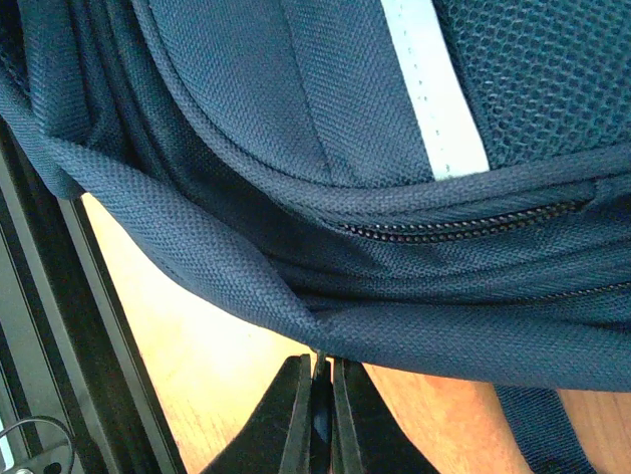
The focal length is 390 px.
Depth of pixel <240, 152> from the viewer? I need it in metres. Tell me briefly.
The camera's distance to pixel <240, 152> comes out to 0.09 metres.
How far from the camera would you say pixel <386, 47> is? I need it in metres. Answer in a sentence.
From where the picture was taken, pixel <386, 47> is about 0.08 metres away.
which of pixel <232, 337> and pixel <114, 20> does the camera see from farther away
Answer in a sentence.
Of the pair pixel <232, 337> and pixel <114, 20>, the one farther out is pixel <232, 337>.
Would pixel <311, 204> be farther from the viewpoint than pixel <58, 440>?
no
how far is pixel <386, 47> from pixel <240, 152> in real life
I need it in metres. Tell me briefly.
From pixel <240, 152> to pixel <386, 47> it is 0.04 metres.
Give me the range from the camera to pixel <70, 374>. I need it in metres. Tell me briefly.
The range from the camera to pixel <70, 374> is 0.21 metres.
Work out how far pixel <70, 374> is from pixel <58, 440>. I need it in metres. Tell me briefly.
distance from pixel <70, 374> to pixel <58, 440> is roughly 0.03 metres
